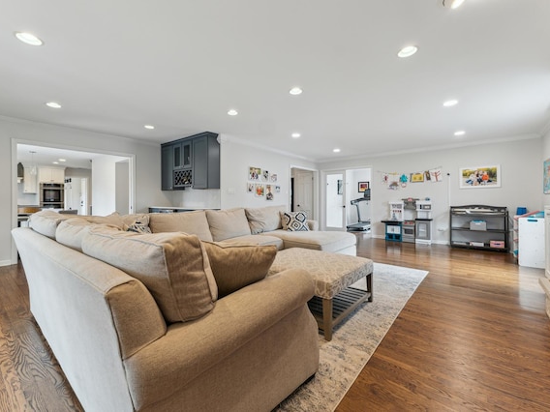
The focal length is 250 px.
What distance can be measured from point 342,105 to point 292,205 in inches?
215

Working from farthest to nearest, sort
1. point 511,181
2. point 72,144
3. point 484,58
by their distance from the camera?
point 511,181
point 72,144
point 484,58

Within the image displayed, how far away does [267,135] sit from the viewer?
16.5ft

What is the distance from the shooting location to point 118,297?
717mm

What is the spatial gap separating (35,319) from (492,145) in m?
7.83

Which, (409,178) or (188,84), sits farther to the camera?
(409,178)

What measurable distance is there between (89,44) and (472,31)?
9.84 feet

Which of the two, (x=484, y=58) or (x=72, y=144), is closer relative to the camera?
(x=484, y=58)

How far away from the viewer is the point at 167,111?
11.8 ft

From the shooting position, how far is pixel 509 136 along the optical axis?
208 inches

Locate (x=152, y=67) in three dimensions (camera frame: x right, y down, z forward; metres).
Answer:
(-1.18, -1.33, 2.37)

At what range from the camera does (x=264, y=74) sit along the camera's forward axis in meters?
2.57

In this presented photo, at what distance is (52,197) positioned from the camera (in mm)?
8366

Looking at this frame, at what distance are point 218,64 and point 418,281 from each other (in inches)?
133

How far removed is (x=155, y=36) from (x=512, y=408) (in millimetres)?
3233

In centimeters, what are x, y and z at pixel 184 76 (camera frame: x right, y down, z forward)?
(-94, -134, 258)

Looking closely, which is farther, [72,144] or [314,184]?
[314,184]

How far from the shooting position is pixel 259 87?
2.86 metres

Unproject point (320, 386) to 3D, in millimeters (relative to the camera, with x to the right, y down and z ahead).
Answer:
(251, 1022, 1438)

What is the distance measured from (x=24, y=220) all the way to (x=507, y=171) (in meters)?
9.73

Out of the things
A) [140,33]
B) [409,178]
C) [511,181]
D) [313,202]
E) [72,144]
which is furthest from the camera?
[313,202]

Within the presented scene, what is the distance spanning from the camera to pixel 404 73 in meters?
2.57

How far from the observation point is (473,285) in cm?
310
